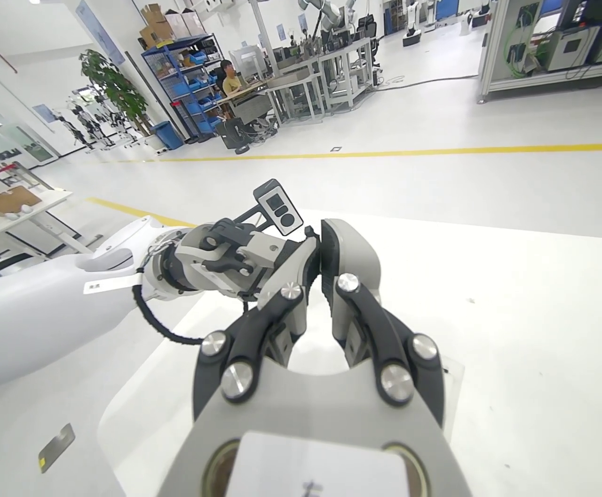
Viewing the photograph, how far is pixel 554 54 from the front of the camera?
1935 mm

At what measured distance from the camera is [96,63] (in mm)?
3772

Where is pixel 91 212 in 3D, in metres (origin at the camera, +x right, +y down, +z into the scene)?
(-3.516, -0.316, 3.238)

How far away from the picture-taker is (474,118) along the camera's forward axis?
2247 mm

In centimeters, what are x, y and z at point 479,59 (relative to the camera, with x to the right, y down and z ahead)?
(260.0, -280.8, 340.1)

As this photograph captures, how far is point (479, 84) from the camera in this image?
2851 mm

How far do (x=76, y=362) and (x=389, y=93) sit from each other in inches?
192.76

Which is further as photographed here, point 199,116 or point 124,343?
point 199,116

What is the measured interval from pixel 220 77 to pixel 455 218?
4.728m

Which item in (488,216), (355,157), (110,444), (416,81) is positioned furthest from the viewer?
(416,81)

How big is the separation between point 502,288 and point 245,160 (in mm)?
3416

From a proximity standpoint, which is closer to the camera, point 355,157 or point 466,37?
point 355,157

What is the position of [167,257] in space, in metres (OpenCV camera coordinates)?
(-0.150, 0.025, 0.206)

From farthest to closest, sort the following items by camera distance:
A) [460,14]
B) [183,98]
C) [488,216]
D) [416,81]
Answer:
[460,14] → [183,98] → [416,81] → [488,216]

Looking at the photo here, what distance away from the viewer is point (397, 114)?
9.537 ft

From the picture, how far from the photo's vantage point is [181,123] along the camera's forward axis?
4570 mm

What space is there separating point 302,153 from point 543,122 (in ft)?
7.981

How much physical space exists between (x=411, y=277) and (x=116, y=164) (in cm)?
685.6

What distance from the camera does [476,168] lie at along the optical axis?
168.2cm

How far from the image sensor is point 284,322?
79mm

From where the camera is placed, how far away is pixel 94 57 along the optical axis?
3.747 m

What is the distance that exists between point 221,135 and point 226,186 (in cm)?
156.3

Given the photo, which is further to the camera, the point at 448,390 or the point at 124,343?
the point at 124,343
